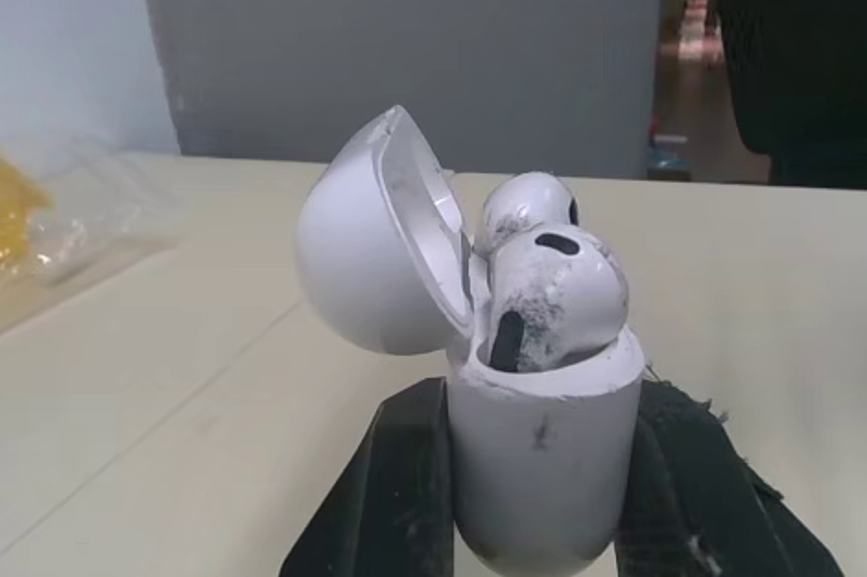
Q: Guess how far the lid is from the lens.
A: 7 cm.
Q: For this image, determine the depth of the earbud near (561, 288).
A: 7 cm.
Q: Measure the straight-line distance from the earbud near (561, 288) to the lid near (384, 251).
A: 2 cm.
